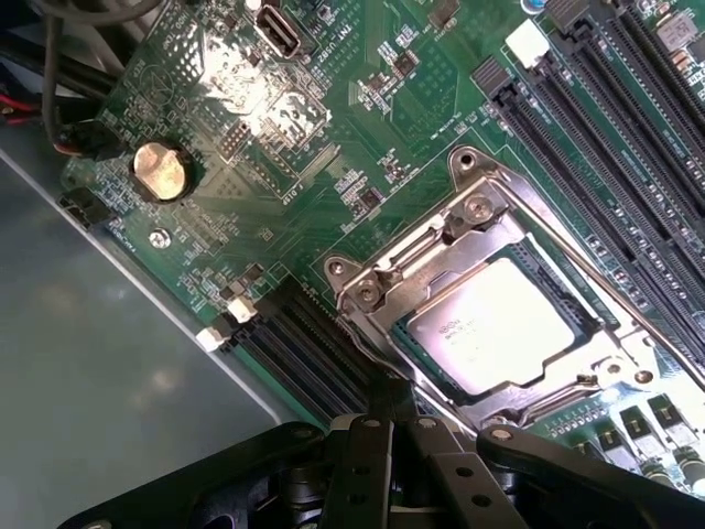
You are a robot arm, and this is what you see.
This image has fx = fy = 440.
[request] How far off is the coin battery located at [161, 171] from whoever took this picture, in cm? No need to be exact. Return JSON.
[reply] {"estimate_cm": 15}
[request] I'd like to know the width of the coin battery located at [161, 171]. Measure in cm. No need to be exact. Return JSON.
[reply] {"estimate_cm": 2}
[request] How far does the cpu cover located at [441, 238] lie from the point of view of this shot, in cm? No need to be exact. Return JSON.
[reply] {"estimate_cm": 13}
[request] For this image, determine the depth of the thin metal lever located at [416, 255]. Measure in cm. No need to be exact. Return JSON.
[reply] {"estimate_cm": 14}
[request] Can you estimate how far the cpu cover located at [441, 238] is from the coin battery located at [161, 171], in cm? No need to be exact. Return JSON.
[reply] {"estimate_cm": 10}
